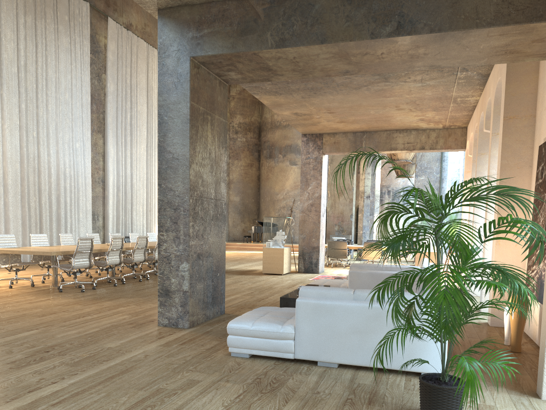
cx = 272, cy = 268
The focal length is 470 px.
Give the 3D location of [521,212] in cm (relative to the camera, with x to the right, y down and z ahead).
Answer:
(327, -74, 617)

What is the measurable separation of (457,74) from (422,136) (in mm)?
4368

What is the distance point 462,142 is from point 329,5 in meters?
7.92

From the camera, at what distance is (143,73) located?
19.1 m

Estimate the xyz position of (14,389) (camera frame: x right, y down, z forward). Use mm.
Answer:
(-1982, 929, 3588)

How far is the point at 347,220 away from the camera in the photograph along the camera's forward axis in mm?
19679

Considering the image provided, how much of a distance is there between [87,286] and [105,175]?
904 cm

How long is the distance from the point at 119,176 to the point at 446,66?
574 inches

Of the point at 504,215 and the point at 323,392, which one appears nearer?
the point at 323,392

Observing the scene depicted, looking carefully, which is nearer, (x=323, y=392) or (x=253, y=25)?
(x=323, y=392)

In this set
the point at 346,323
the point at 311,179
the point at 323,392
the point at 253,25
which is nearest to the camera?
the point at 323,392

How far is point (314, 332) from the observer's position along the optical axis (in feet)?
14.3

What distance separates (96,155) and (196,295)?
1291 centimetres

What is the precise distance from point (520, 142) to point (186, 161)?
4306 millimetres

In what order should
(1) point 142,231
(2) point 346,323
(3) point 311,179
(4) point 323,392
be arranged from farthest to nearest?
(1) point 142,231
(3) point 311,179
(2) point 346,323
(4) point 323,392

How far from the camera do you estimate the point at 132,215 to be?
61.5ft

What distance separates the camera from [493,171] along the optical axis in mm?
7211

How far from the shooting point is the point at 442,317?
8.75ft

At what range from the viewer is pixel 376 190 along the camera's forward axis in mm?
22953

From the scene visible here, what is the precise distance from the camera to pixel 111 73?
675 inches

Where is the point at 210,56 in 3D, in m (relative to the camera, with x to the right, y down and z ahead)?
(-0.73, -2.49, 5.52)

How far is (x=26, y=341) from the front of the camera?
5.05 m

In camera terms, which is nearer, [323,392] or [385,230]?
[385,230]
